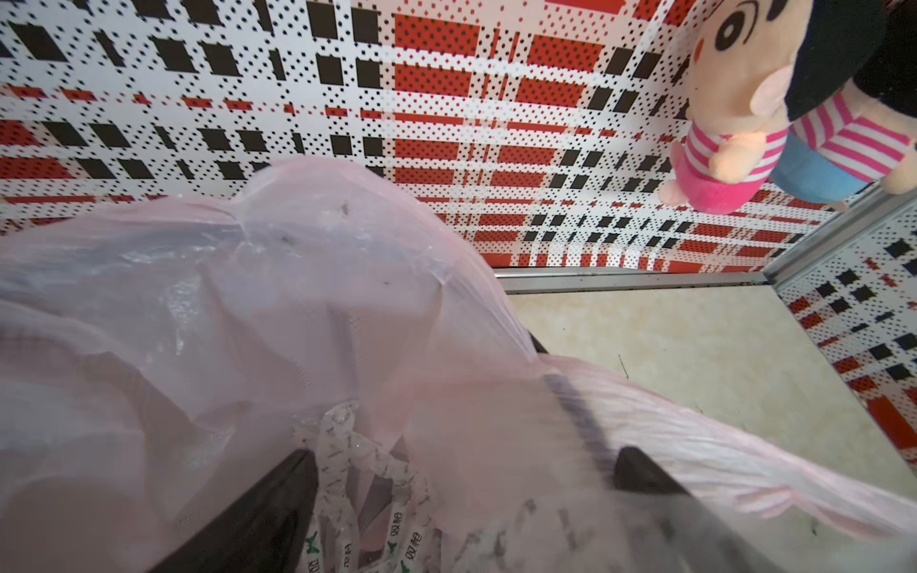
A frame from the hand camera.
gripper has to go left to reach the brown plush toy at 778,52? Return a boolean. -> False
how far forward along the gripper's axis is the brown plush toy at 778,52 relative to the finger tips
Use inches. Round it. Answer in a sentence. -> The forward distance from the fingertips along the gripper's axis to the brown plush toy at 778,52 is 7 in.
